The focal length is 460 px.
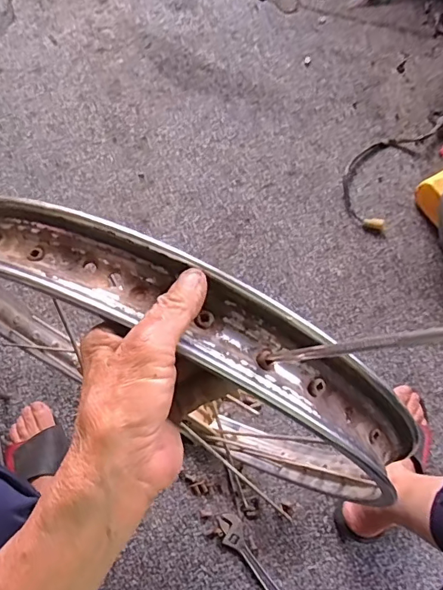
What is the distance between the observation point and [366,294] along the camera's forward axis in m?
0.805

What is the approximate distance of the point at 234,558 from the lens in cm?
62.7

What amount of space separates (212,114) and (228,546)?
2.356 ft

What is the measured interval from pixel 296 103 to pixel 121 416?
826mm

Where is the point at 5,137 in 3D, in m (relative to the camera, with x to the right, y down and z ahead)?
(-0.374, -0.261, 0.810)

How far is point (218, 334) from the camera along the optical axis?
0.265 m

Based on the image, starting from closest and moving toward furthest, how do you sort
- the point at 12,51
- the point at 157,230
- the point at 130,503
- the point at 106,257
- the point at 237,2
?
the point at 130,503
the point at 106,257
the point at 157,230
the point at 12,51
the point at 237,2

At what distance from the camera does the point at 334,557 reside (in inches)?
25.81

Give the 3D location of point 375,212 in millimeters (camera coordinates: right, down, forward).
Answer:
(249, -125, 860)

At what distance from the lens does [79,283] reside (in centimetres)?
26.2

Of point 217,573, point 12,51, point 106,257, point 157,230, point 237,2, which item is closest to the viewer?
point 106,257

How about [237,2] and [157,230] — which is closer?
[157,230]

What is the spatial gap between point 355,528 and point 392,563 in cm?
13.1

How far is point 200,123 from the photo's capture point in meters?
0.876

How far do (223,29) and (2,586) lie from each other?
978mm

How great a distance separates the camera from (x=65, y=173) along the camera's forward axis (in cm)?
80.4

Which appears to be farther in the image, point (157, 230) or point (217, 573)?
point (157, 230)

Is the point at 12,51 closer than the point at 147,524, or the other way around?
the point at 147,524

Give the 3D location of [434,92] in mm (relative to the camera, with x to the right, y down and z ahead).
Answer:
(363, -339, 965)

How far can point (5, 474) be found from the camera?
254 millimetres

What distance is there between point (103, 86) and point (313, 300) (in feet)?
1.716

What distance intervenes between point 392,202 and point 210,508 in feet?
1.928

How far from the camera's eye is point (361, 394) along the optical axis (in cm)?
30.0
